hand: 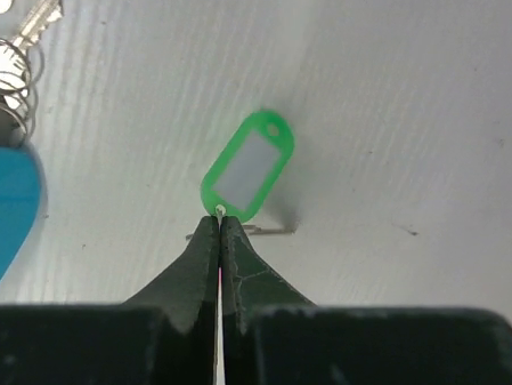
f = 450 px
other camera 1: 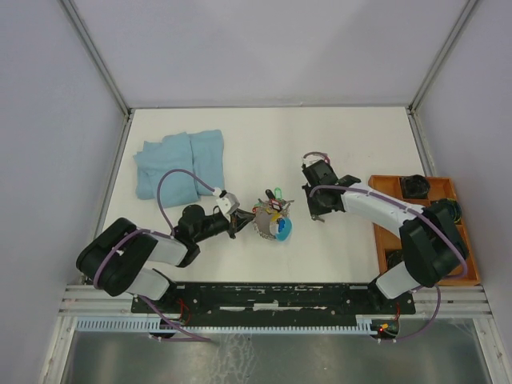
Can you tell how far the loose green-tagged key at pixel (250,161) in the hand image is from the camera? approx. 6.5 inches
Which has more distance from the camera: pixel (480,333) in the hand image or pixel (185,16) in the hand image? pixel (185,16) in the hand image
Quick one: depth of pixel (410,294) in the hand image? approx. 8.4 inches
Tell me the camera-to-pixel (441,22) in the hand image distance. approx. 6.3 inches
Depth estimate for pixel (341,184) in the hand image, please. approx. 7.3 inches
